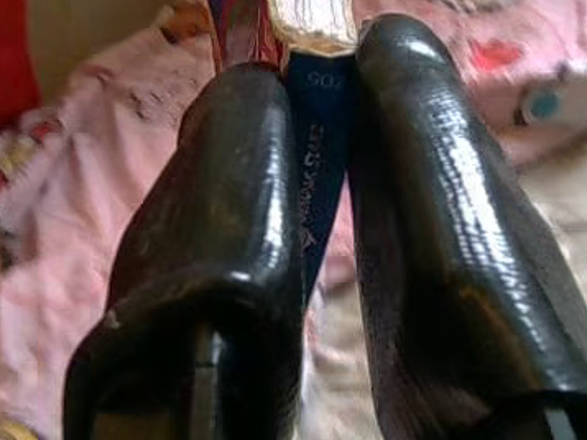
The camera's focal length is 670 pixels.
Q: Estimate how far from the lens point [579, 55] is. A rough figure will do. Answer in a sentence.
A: The camera sees point [579, 55] at a depth of 667 mm.
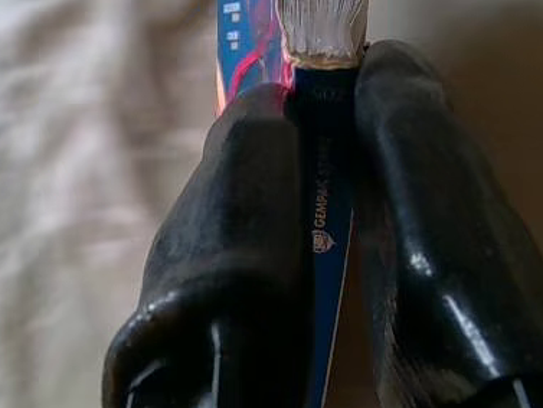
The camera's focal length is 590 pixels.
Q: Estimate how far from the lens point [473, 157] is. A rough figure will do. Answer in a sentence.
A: The camera sees point [473, 157] at a depth of 62 mm.
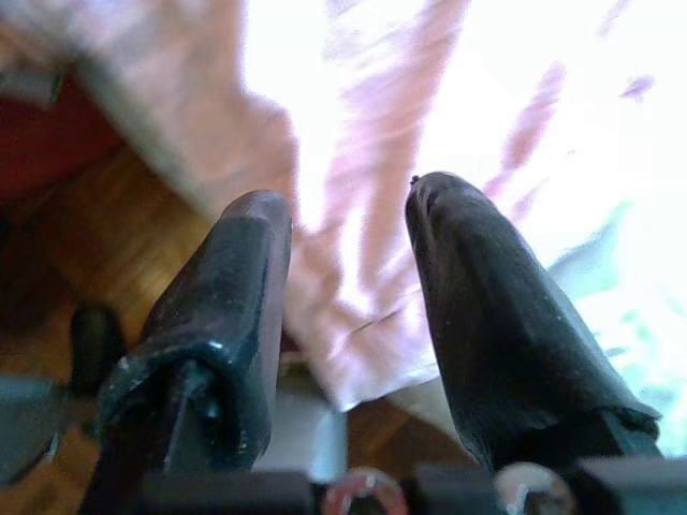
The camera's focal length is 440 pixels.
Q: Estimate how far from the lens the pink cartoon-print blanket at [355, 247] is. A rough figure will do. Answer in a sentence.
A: The camera sees the pink cartoon-print blanket at [355, 247] at a depth of 206 mm.
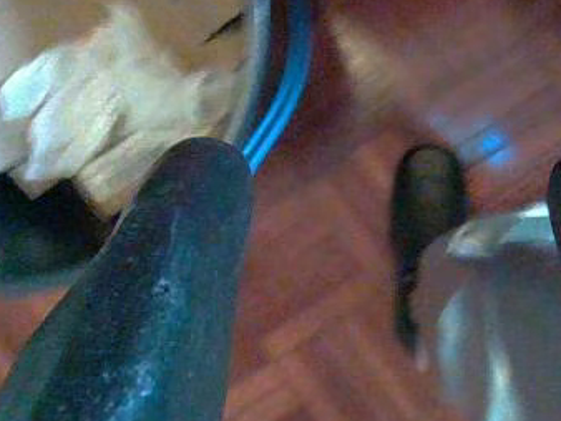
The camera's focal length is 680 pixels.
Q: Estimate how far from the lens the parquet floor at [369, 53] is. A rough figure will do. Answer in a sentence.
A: The camera sees the parquet floor at [369, 53] at a depth of 600 mm.
